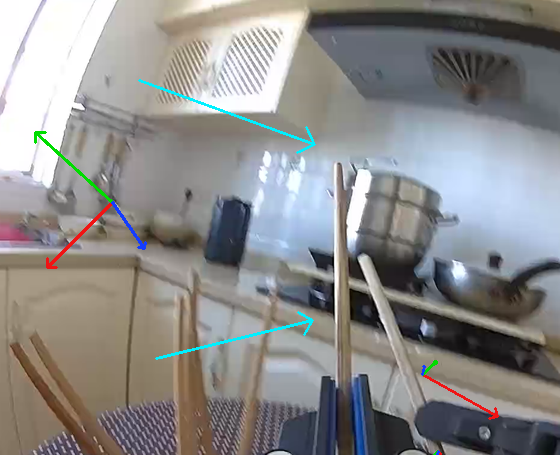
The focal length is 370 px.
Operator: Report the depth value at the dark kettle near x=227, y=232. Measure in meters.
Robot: 1.28
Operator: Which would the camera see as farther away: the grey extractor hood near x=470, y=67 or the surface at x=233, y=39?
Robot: surface at x=233, y=39
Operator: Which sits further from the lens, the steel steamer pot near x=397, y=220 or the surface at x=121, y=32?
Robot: surface at x=121, y=32
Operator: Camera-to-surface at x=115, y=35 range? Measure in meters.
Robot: 1.43
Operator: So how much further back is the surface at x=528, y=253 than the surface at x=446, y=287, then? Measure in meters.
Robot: 0.14
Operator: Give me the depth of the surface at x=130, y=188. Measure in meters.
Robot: 1.69
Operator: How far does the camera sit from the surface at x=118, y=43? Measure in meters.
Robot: 1.46
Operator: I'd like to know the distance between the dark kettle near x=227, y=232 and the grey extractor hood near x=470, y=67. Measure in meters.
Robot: 0.95
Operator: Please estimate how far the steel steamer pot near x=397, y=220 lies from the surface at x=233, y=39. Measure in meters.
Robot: 1.05
